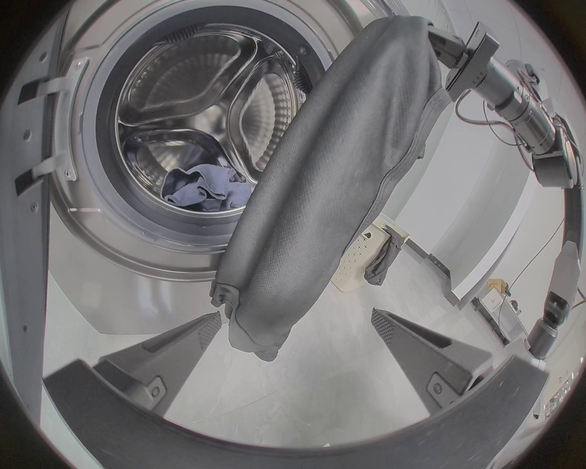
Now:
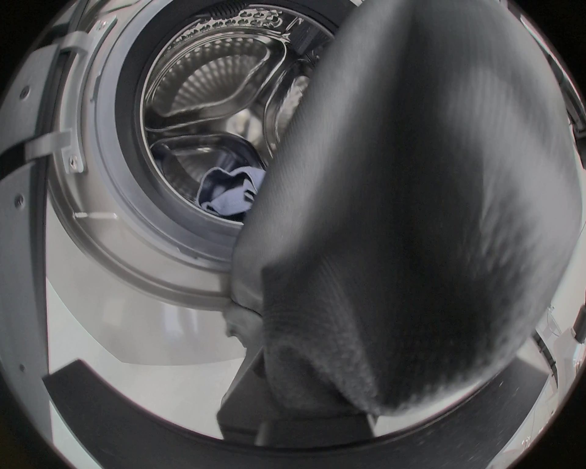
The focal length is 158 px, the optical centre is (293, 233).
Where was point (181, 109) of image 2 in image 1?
[154, 104]
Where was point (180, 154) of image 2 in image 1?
[152, 145]
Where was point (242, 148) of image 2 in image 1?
[208, 141]
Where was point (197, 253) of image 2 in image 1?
[161, 237]
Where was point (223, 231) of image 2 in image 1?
[180, 219]
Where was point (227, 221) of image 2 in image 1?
[184, 210]
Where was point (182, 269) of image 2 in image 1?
[148, 248]
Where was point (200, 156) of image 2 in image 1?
[170, 147]
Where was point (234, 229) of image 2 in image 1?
[189, 217]
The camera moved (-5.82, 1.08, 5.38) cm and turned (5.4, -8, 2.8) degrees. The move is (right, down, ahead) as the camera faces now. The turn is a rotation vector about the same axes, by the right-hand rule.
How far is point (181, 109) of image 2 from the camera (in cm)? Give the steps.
In image 1: (154, 104)
Lens distortion: too large to triangulate
Depth by eye ≈ 24.3 cm
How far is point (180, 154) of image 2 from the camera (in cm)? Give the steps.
In image 1: (152, 145)
Lens distortion: too large to triangulate
Depth by eye ≈ 30.6 cm
